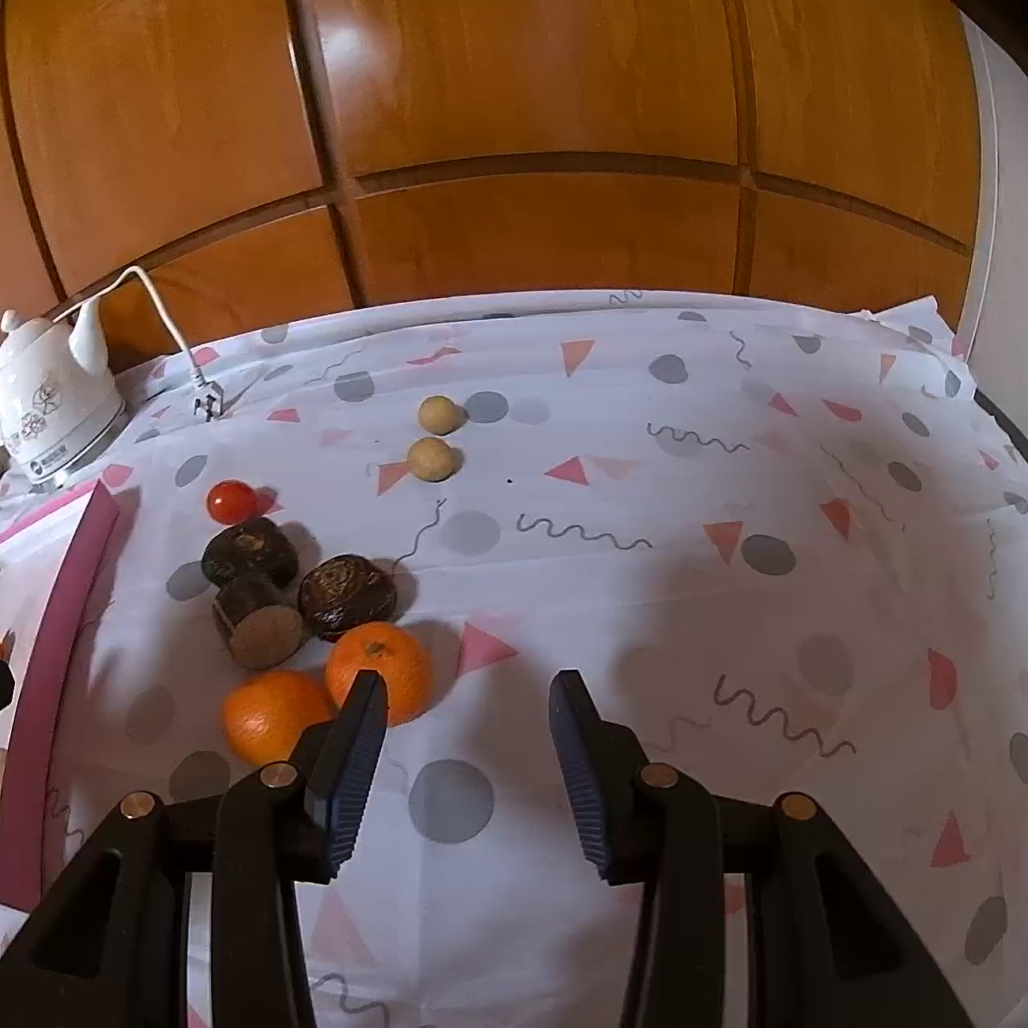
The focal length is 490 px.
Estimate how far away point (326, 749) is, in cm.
8.5
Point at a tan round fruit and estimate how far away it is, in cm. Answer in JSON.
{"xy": [440, 415], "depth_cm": 30.2}
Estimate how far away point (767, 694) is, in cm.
16.4
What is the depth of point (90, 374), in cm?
36.4
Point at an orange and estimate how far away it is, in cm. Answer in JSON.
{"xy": [383, 648], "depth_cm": 16.5}
